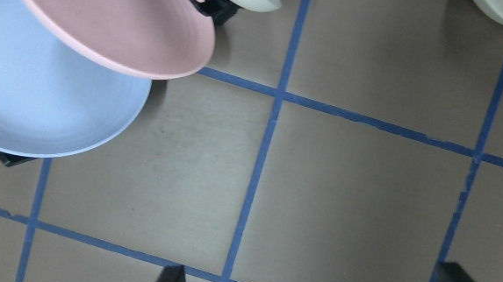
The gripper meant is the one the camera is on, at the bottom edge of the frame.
pre-approach gripper alignment for the plate at pixel x=60, y=105	left by 0.25m; up by 0.05m
fingertips to the plate at pixel x=60, y=105 along approach axis	0.28m
